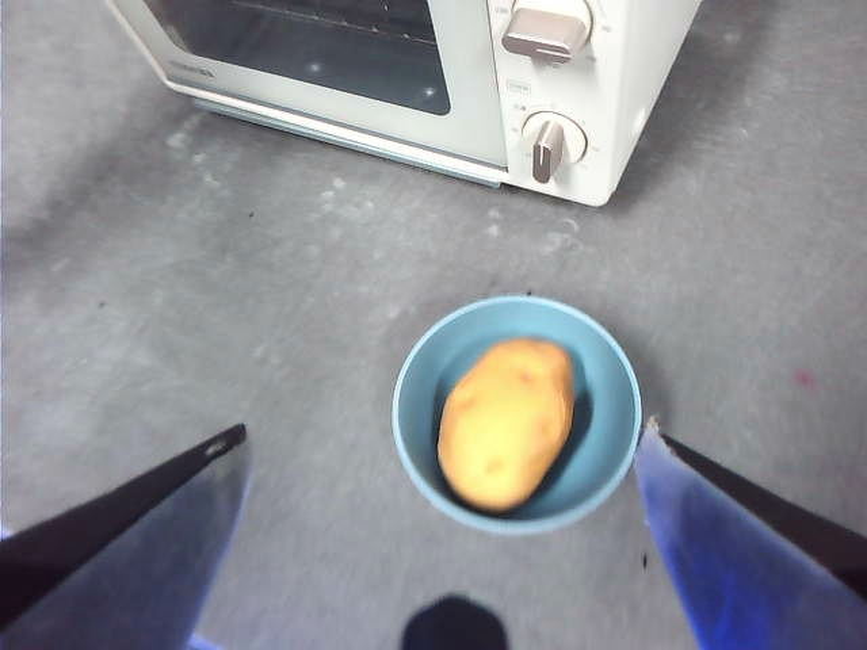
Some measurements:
What's the distance to the bowl at (610, 428) from the camera position? (Unit: centimetres) 31.4
How far across, left or right, is the bowl at (610, 428) from the jaws? (Unit: centimetres) Count right as positive. +8.6
